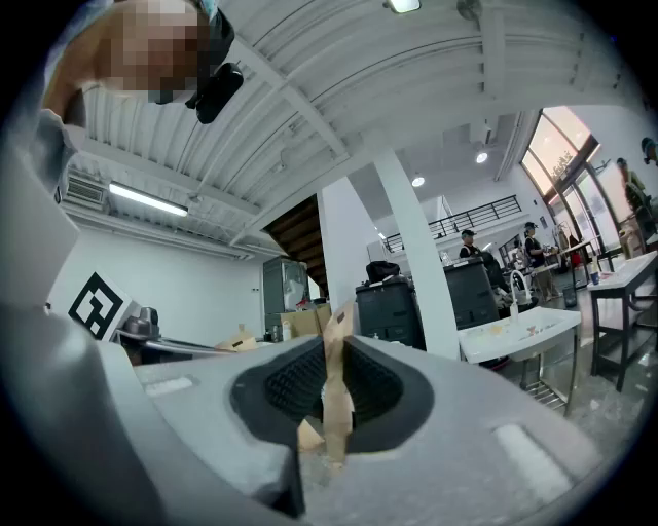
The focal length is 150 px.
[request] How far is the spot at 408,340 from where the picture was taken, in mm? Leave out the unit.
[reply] 1190
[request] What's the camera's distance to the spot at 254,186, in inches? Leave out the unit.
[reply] 79.5
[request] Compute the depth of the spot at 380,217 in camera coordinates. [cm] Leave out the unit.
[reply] 720.1
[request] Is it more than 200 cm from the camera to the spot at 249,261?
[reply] yes
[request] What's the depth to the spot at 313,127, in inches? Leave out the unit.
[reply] 54.1
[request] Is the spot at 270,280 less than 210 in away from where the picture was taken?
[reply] yes
